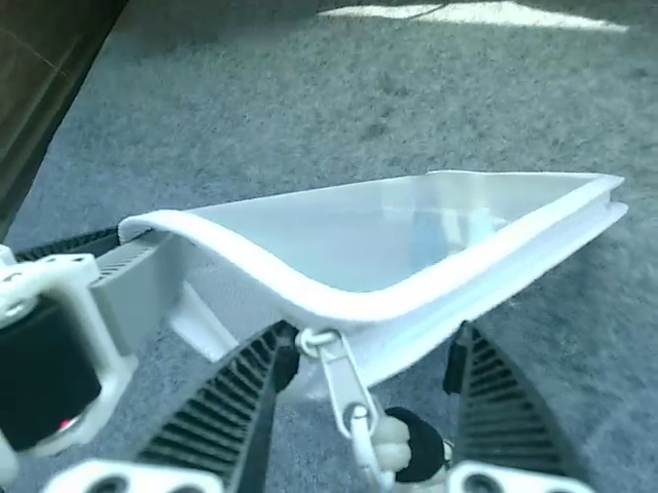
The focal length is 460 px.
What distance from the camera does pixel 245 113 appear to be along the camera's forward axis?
1.503ft

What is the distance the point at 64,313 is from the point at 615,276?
26.8cm

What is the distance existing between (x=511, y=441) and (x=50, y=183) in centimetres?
62.7

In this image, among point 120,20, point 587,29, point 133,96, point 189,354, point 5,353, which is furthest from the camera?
point 120,20

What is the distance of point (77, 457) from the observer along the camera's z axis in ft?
1.284

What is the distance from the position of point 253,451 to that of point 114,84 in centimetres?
61.4

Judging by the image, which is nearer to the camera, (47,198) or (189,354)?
(189,354)

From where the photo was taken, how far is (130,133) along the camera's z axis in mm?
532

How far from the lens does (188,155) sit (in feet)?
1.549

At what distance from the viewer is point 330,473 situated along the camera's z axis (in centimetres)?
29.0

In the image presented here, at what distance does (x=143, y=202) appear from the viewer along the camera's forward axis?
476 millimetres

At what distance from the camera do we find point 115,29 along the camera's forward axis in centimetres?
64.3

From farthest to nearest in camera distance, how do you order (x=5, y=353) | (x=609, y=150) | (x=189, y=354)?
(x=189, y=354) → (x=609, y=150) → (x=5, y=353)

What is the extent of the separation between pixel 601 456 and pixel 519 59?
268 millimetres

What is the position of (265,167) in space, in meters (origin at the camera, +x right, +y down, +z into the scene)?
(-0.067, -0.072, 0.419)

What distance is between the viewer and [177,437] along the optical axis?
0.087m

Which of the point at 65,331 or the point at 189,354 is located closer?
the point at 65,331

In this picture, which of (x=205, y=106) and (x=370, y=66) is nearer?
(x=370, y=66)

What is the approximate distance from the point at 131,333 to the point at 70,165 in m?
0.487

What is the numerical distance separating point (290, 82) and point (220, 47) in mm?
126

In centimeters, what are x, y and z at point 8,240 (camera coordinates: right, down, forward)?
(-40.4, -0.7, 56.6)

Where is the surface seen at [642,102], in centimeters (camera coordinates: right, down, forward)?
(19.1, -9.2, 29.3)

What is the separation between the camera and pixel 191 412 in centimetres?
9.3
